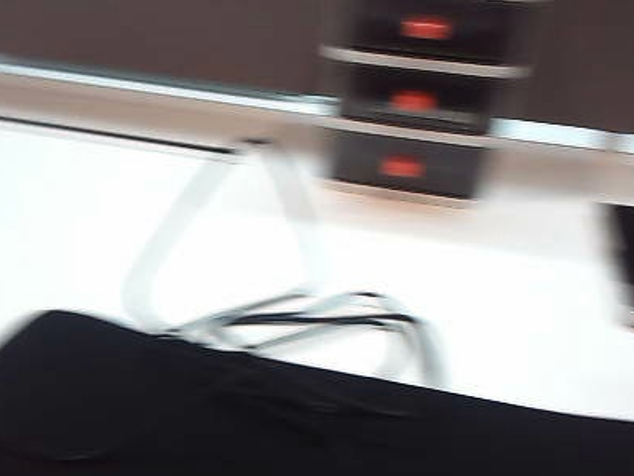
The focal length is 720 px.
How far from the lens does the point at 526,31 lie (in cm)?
49.0

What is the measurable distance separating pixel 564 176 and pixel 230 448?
42.1cm

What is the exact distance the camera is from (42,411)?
0.31m

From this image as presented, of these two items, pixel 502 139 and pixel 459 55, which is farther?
pixel 502 139

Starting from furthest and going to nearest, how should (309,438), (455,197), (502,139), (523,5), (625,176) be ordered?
(502,139) > (625,176) > (455,197) > (523,5) > (309,438)

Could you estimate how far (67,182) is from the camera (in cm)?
54.5

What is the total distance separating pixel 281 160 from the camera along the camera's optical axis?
2.000ft

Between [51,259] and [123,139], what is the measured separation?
210 mm

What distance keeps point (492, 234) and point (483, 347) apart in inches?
5.67

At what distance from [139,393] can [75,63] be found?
52.5 cm

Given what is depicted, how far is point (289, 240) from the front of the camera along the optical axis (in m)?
0.48

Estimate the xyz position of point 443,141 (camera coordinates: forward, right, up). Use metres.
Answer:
(0.525, 0.090, 0.068)

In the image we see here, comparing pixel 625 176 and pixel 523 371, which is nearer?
pixel 523 371

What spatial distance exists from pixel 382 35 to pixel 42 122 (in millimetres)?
328

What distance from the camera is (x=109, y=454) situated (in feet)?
0.95

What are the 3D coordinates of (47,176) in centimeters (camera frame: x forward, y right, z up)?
(55.5, -20.5, 4.6)

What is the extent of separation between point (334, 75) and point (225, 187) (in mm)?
115

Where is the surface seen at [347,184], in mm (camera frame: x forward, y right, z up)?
(561, 23, 41)

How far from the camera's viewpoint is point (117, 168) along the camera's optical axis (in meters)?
0.58

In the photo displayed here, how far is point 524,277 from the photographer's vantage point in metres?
0.46

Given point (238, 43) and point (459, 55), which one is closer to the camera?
point (459, 55)

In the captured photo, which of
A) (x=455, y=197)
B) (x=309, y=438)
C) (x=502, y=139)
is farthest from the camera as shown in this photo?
(x=502, y=139)

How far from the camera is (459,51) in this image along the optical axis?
0.50 m
